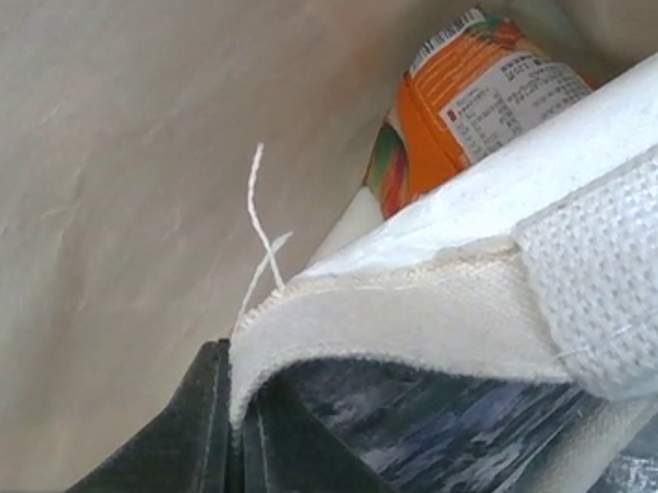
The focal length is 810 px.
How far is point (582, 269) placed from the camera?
98 millimetres

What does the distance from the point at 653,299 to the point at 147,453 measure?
0.197ft

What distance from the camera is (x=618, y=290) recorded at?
0.315 ft

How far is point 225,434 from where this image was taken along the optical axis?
0.099 m

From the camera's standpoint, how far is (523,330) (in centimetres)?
10.1

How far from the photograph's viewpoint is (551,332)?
0.099 meters

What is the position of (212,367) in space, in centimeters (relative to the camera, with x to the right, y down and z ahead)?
(-1.9, 1.9, 12.7)

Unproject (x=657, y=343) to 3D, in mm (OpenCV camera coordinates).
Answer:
(37, 11, 94)

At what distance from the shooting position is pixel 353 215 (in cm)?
37.4

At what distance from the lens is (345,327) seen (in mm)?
108

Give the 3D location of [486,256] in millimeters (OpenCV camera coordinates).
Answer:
(19, 1, 102)

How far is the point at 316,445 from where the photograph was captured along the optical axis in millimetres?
95

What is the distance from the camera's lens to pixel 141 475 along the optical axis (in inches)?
3.30
